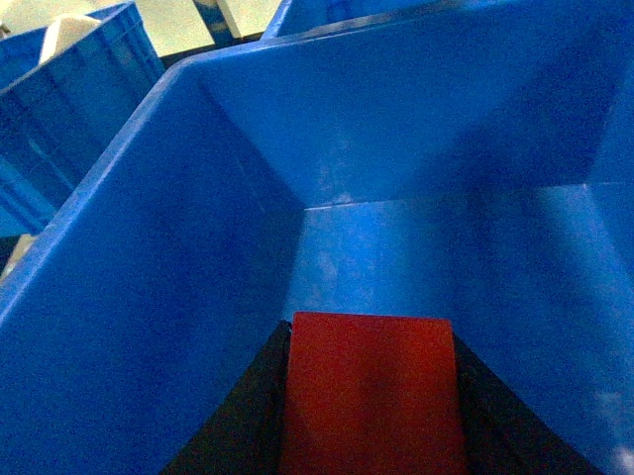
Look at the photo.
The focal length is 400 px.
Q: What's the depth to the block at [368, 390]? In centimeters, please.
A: 7.7 cm
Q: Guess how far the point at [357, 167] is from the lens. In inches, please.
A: 14.4 in
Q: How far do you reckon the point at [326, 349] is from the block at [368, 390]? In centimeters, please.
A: 1.1 cm
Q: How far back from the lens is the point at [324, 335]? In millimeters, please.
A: 83 mm
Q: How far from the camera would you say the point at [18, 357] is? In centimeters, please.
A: 17.3 cm
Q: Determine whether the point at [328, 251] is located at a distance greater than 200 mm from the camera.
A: Yes
